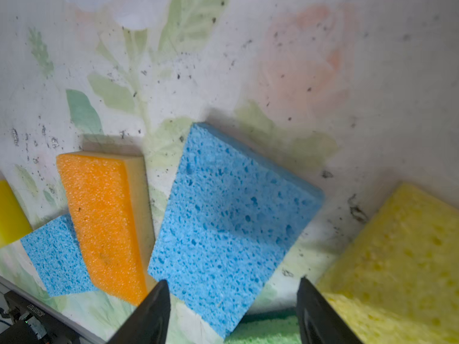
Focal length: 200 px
If the fingertips moved straight toward the yellow sponge @ (x=428, y=280) and could travel 4 cm, would they fall short of it? yes
gripper needs to line up with the green sponge @ (x=278, y=331). which way should it move sideways, left or right? right
To reach the yellow sponge @ (x=428, y=280), which way would the blue sponge @ (x=241, y=208) need to slide across the image, right or left? right
